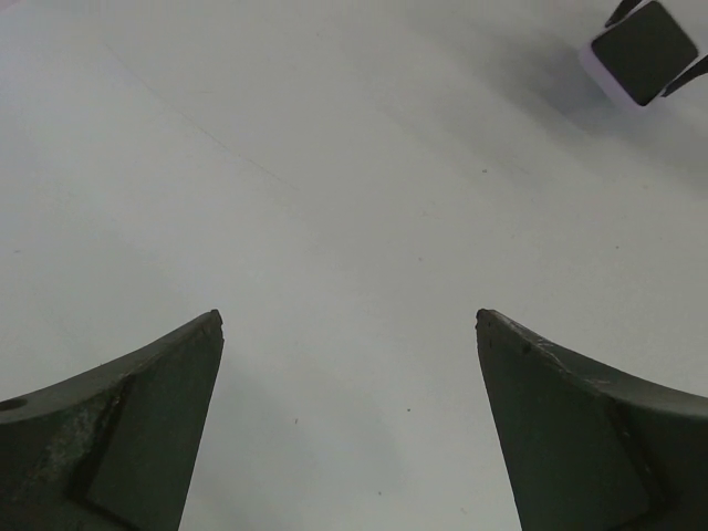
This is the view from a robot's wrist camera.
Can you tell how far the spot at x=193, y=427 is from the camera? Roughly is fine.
0.12 m.

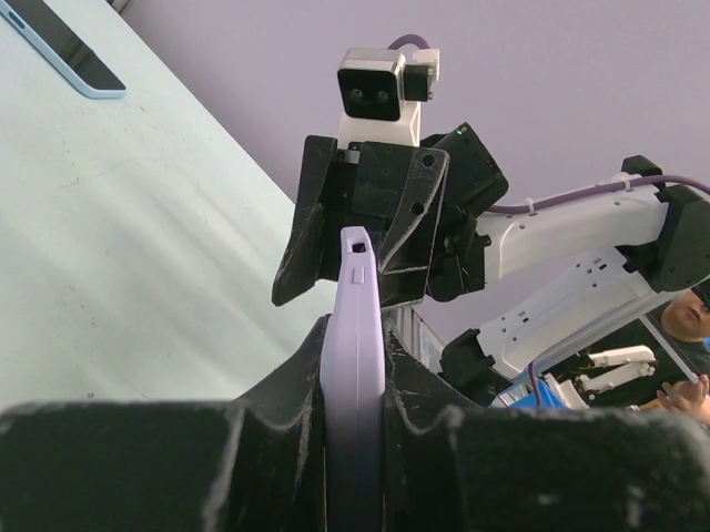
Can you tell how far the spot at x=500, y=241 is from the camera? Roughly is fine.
0.40 m.

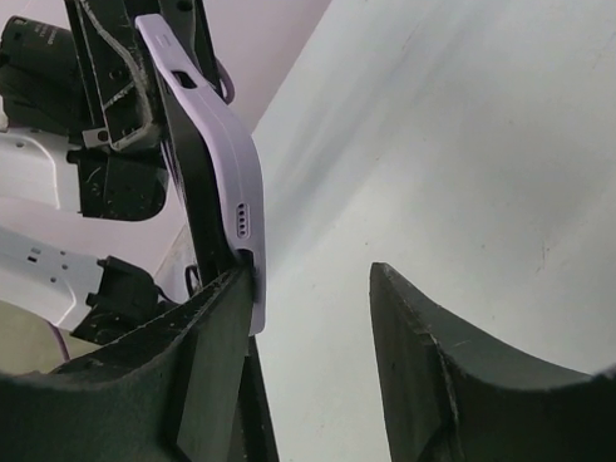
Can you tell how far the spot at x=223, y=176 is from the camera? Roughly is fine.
0.14 m.

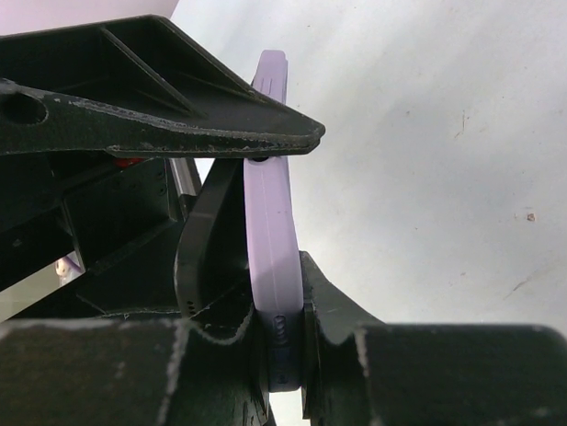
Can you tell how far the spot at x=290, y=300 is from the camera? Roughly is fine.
0.09 m.

